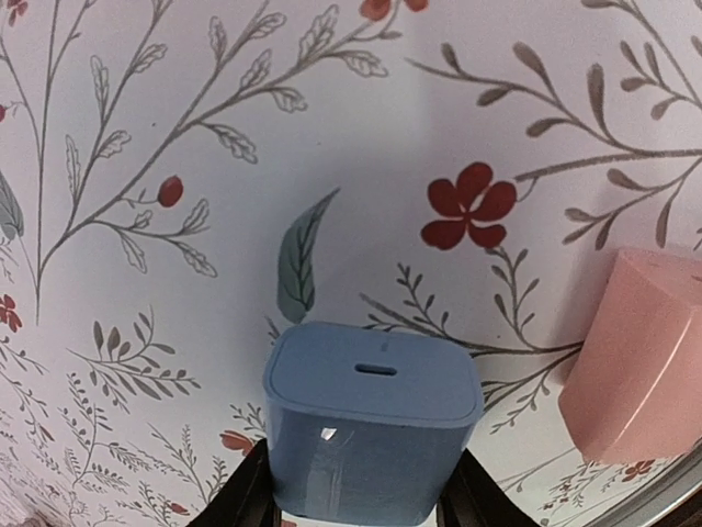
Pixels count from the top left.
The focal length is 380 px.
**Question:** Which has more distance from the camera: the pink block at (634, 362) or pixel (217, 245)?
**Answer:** Pixel (217, 245)

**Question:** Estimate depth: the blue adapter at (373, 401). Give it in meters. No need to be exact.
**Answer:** 0.06 meters

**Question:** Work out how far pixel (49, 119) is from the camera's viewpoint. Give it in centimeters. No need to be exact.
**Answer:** 7 centimeters

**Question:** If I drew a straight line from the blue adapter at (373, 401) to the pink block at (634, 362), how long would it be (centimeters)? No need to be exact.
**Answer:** 5 centimeters

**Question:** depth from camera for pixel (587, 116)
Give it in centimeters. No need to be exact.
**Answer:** 6 centimeters

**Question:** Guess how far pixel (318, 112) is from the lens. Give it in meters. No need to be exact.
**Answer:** 0.07 meters

